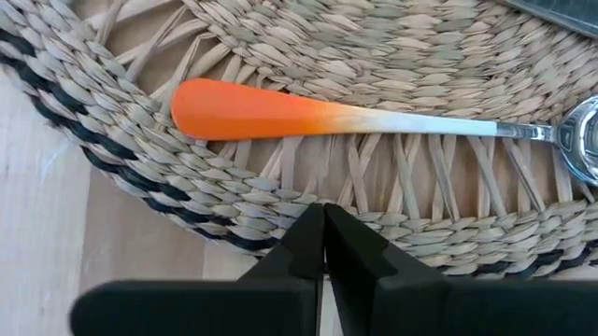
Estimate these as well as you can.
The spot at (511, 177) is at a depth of 0.12 m.
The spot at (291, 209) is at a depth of 0.11 m.
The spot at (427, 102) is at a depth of 0.11 m.
